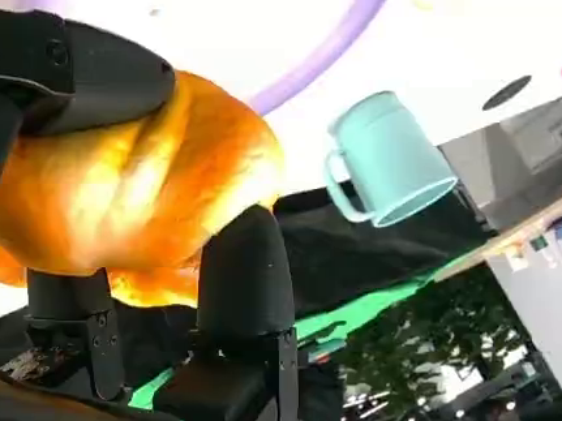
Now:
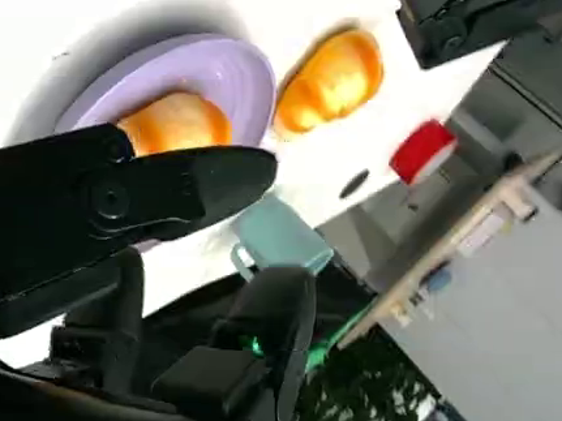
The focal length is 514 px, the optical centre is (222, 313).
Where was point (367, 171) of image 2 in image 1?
[527, 78]
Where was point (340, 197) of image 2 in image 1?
[484, 108]
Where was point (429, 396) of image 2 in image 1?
[522, 346]
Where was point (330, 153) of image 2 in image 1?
[483, 45]
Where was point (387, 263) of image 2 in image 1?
[516, 198]
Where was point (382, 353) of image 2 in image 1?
[481, 294]
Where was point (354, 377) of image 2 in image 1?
[444, 311]
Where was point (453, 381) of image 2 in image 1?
[556, 338]
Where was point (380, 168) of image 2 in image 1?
[545, 77]
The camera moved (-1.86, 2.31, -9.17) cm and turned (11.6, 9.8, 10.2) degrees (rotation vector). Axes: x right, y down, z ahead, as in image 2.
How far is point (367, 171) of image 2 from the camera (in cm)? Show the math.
In image 1: (527, 78)
Lens distortion: small
Without the rotation = (527, 78) rotated by (-11.6, -9.8, -10.2) degrees = (372, 171)
Disparity in x = 372 - 367 = 5 px, too small to triangulate
Estimated depth ~ 74.6 cm
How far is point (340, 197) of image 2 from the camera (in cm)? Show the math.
In image 1: (484, 108)
Lens distortion: small
Without the rotation = (484, 108) rotated by (-11.6, -9.8, -10.2) degrees = (343, 199)
Disparity in x = 343 - 340 = 3 px, too small to triangulate
Estimated depth ~ 76.5 cm
